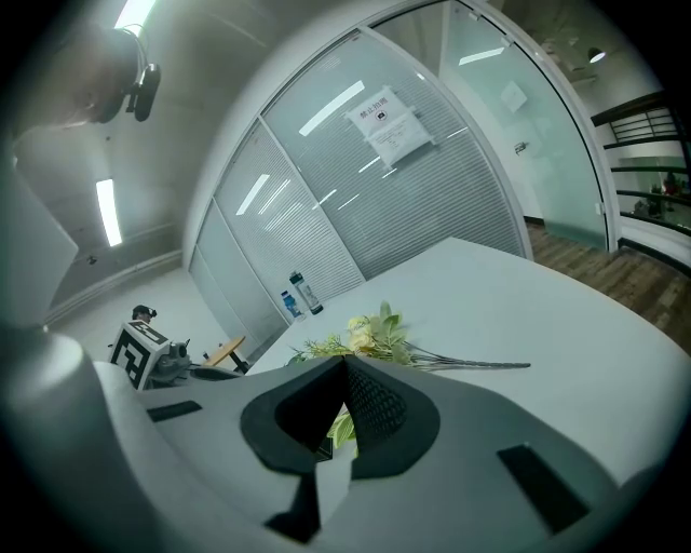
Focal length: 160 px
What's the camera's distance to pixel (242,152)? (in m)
1.2 m.
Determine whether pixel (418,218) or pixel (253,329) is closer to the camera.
Pixel (418,218).
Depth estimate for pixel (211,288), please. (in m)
2.5 m.
